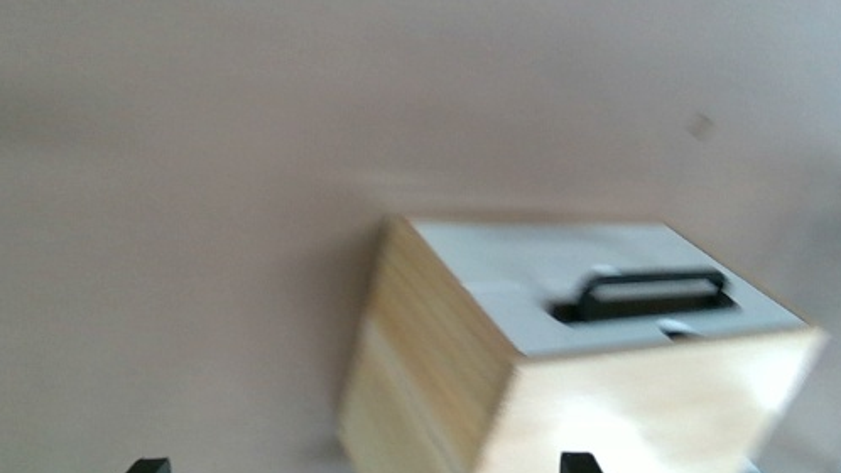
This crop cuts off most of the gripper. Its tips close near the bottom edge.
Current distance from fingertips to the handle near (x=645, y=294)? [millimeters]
about 406mm
